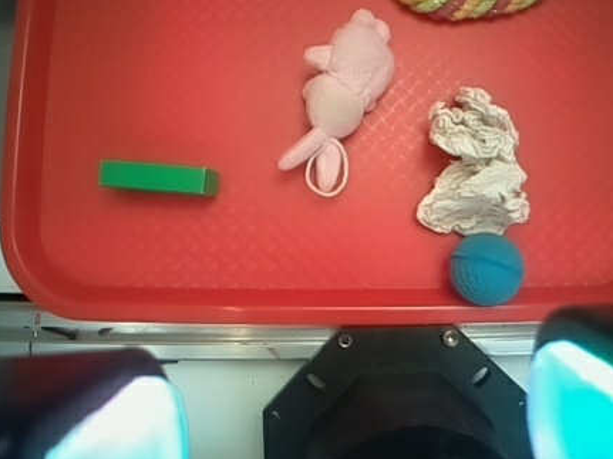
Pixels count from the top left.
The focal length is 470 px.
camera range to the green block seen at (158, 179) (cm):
25.6
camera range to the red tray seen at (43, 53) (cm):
28.3
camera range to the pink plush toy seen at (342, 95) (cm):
26.2
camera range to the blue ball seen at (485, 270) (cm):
26.6
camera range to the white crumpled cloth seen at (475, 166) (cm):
27.4
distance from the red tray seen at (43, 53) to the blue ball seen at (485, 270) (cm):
30.1
